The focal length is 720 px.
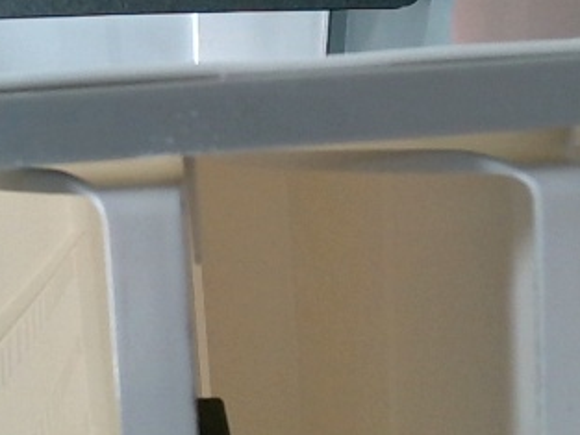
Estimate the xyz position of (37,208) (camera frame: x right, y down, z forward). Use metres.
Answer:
(-0.116, -0.004, 0.322)

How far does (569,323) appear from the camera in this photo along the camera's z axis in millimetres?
122

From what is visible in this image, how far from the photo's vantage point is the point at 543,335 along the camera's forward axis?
0.123 meters

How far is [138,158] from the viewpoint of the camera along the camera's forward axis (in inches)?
3.87

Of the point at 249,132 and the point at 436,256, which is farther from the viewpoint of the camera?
the point at 436,256

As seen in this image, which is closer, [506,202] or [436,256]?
[506,202]

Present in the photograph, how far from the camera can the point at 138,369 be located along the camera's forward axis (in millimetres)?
107

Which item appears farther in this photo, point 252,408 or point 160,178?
point 252,408

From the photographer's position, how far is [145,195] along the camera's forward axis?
10.3cm

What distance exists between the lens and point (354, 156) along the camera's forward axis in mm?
128

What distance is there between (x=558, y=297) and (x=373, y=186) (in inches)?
2.94

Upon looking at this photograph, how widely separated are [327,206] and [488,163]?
0.461 feet

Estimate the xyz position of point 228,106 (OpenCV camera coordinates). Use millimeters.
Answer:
(-9, -15, 98)

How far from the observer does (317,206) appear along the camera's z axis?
0.264m

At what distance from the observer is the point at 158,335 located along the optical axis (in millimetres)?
107

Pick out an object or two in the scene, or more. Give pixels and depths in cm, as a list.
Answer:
- drawer (152, 352): 10.7 cm

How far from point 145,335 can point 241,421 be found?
210 mm
